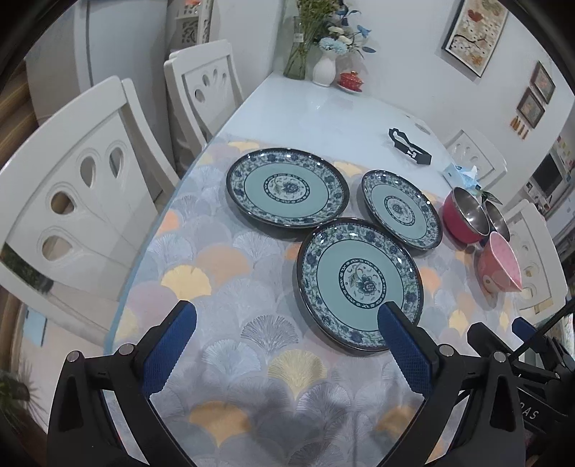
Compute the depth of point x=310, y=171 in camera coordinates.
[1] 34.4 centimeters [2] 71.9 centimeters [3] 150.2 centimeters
1
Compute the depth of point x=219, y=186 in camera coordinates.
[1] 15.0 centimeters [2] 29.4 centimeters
2
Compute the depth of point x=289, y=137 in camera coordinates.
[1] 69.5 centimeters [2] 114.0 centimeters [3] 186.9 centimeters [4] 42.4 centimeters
4
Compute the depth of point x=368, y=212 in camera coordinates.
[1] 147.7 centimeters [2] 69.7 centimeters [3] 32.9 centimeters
3
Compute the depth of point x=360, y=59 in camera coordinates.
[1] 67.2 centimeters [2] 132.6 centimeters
1
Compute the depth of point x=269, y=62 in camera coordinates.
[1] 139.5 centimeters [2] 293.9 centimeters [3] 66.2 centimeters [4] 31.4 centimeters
3
